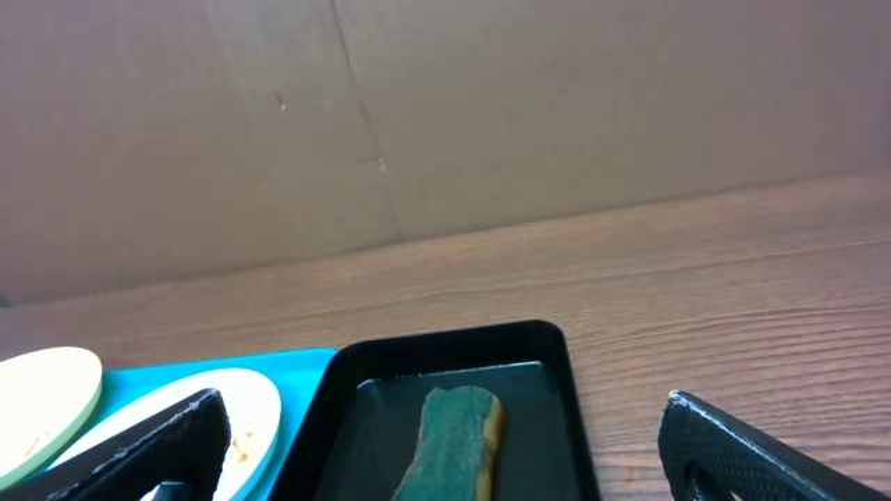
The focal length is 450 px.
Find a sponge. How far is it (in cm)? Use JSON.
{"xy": [462, 415], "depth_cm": 29.8}
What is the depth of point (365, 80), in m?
0.553
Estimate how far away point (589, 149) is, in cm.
56.8
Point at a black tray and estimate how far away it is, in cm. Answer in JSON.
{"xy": [348, 461], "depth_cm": 31.6}
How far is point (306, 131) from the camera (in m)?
0.590
